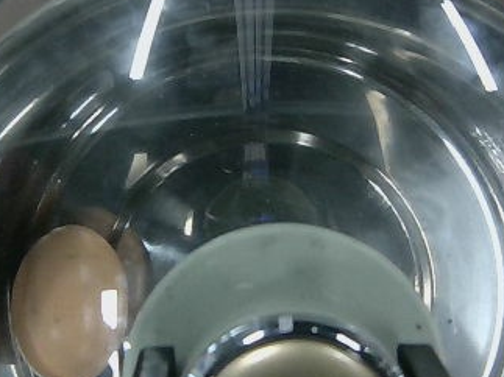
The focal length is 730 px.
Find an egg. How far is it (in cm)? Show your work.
Position in the image: (69, 284)
Endpoints: (10, 306), (127, 306)
Size in the image = 127 − 10 = 117 px
Actual size ≈ 4.1 cm
Distance from the camera = focal length × actual size / size in the image = 730 × 4.1 / 117 = 25.6 cm
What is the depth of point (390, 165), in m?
0.283
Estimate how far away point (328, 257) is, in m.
0.161
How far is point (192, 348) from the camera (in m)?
0.150
